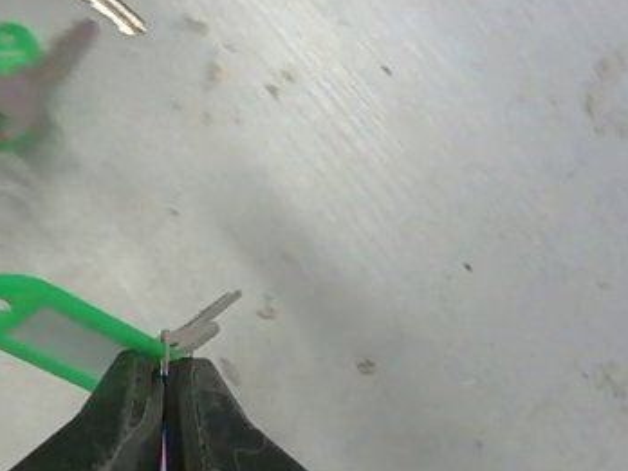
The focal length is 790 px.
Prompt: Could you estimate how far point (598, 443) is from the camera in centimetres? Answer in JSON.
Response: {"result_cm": 26.6}

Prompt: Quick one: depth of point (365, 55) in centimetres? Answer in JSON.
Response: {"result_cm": 25.5}

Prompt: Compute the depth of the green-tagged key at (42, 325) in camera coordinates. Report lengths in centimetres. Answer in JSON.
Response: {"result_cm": 13.4}

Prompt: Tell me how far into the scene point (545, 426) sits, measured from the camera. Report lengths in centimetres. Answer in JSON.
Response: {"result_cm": 26.5}

